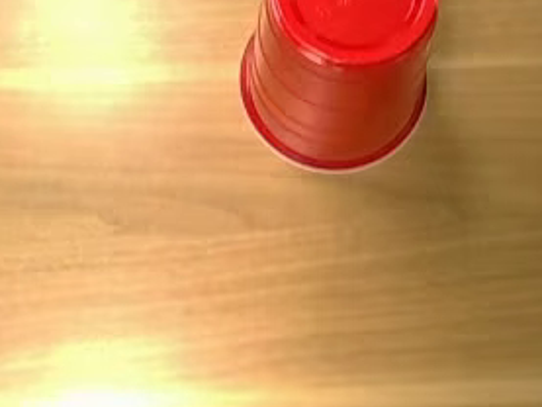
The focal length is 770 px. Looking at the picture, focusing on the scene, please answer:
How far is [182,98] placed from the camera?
1.277 feet

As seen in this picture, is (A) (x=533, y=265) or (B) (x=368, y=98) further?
(A) (x=533, y=265)

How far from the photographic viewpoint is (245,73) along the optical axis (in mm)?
376

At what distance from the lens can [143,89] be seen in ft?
1.280

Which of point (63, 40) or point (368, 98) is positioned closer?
point (368, 98)

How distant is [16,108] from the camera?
389mm

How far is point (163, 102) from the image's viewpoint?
38.9 centimetres

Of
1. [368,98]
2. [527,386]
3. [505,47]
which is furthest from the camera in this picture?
[505,47]

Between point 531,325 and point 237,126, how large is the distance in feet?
0.566

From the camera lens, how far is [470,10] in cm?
39.6

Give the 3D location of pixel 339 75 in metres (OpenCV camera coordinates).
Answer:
(0.025, -0.048, 0.287)

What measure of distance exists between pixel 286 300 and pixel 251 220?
4.3 centimetres

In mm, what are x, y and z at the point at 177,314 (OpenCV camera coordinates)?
(-46, 53, 373)

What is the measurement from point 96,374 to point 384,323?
14.1 cm

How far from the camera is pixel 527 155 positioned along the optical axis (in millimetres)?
385

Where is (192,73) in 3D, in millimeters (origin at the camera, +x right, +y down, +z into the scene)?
(-40, -67, 391)

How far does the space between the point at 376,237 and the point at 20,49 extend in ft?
0.680

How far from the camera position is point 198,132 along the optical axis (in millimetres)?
387

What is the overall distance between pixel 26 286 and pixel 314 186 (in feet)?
0.494

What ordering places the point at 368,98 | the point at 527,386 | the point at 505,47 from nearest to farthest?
the point at 368,98
the point at 527,386
the point at 505,47

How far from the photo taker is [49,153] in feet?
1.264

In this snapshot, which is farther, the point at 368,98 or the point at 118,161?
the point at 118,161

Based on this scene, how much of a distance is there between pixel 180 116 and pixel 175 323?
0.340ft
